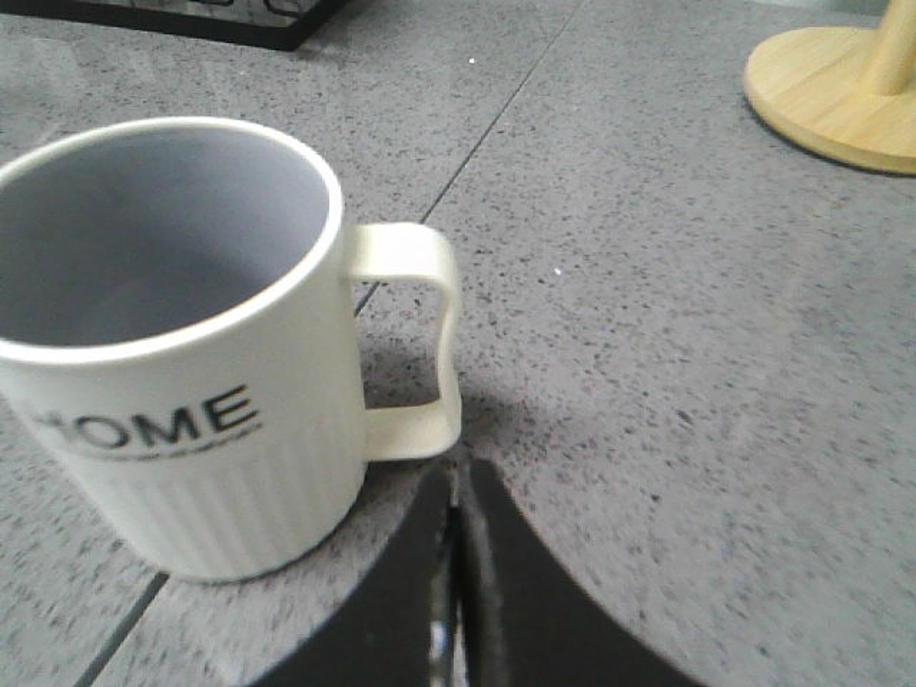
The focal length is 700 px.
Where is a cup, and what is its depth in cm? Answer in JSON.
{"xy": [179, 256], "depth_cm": 19.0}
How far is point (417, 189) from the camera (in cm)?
32.0
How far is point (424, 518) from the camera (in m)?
0.093
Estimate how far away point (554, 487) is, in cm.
21.0
